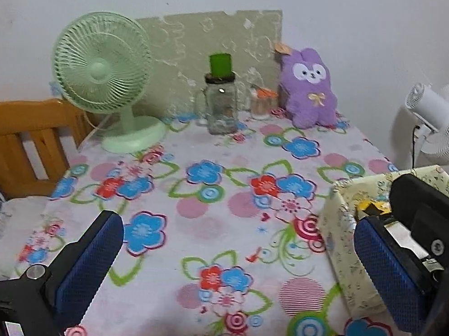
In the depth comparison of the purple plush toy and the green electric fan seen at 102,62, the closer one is the green electric fan.
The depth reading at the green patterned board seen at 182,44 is 69.9 cm.
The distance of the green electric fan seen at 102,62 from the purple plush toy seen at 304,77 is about 47.1 cm.
